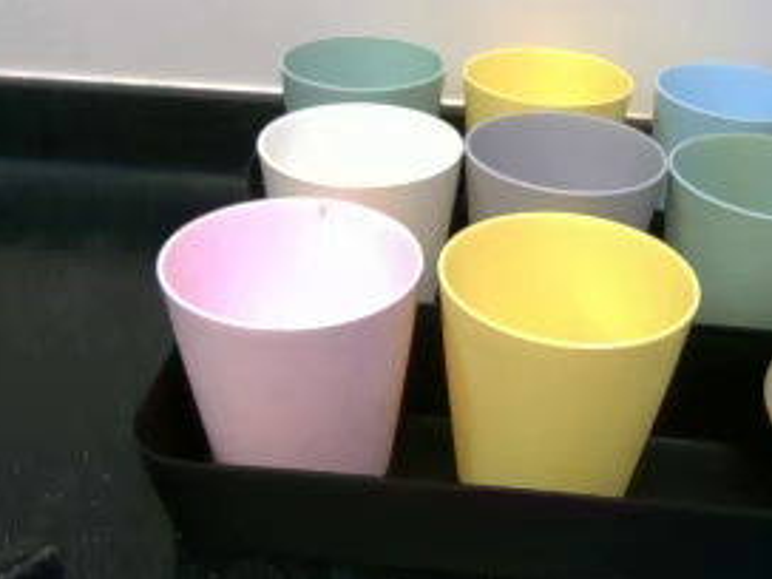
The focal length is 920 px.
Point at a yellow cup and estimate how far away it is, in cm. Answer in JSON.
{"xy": [566, 347], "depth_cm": 23.9}
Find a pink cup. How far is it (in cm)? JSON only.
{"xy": [293, 333], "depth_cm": 23.9}
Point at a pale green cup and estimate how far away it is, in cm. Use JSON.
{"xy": [770, 219], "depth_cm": 30.9}
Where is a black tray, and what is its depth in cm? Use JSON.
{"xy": [566, 532], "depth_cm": 26.7}
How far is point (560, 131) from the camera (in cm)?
37.1
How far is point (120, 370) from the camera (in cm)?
37.1
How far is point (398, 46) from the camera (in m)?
0.455
